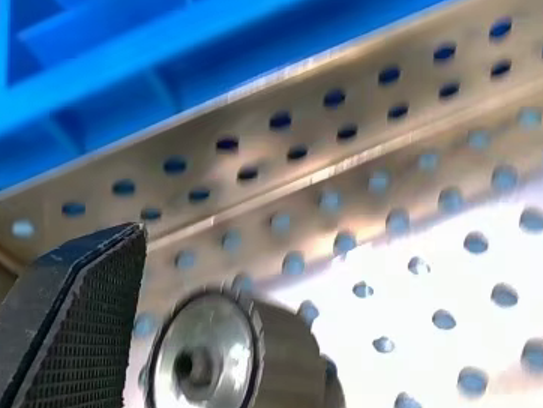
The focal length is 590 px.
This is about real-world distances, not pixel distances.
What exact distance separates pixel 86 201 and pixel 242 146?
0.04 metres

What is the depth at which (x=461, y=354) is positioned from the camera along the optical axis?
0.428 ft

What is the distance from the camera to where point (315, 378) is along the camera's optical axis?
0.12 meters

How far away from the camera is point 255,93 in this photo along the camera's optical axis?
134mm

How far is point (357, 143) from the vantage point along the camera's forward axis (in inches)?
6.21

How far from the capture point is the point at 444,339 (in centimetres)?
13.3

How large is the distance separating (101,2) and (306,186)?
85 mm

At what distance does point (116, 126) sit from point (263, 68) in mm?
38

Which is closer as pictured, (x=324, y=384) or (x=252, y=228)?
(x=324, y=384)

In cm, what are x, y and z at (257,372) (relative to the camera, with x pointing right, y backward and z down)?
(-0.3, -11.0, 3.1)

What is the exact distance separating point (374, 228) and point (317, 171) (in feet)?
0.07

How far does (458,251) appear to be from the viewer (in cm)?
14.3

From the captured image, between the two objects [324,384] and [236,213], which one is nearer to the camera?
[324,384]

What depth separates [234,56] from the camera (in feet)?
0.45

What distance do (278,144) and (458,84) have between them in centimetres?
4.8

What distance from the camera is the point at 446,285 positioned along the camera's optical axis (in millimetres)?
140

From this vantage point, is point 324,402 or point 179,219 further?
point 179,219

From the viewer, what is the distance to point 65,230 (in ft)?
0.51

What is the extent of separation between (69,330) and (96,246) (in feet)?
0.06

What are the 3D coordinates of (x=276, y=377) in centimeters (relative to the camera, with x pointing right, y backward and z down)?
(0.1, -11.3, 3.2)

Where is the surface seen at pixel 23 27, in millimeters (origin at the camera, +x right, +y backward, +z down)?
(-82, -192, -58)
